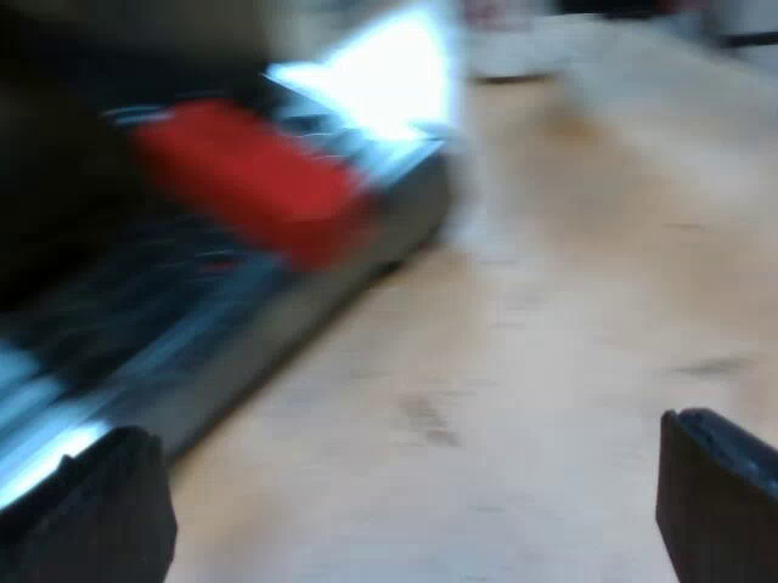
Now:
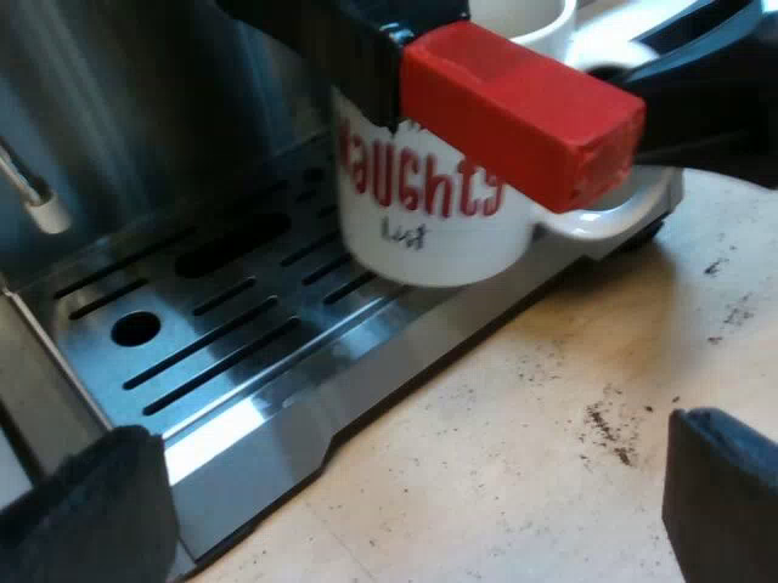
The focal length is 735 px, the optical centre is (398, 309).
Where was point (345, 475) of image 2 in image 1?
[197, 485]
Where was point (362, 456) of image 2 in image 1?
[213, 465]
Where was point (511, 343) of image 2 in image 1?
[349, 342]
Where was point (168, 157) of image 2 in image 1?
out of view
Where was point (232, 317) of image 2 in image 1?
[69, 347]
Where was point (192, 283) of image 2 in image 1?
[24, 315]
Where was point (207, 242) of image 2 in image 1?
[37, 271]
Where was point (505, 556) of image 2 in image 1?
[350, 542]
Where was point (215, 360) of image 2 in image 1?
[54, 391]
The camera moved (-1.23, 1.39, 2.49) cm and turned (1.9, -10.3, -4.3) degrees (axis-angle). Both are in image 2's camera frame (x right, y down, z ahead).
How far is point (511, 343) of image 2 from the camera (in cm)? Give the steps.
Same point in image 1: (349, 342)
Lens distortion: small
Without the rotation = (349, 342) rotated by (-1.9, 10.3, 4.3) degrees = (478, 368)
Shift in x = 478 - 511 = -33 px
Pixels from centre = 478 - 398 = 80 px
Depth = (focal length * move right - pixels from centre * move ahead) / shift = (735 * (-1.23) - 80 * 2.49) / (-33) = (-904.05 - 199.2) / (-33) = -1103.25 / (-33) = 33.4 cm
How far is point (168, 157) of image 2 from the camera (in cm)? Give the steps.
Same point in image 1: out of view, so can't triangulate
Depth by eye ≈ 31.6 cm
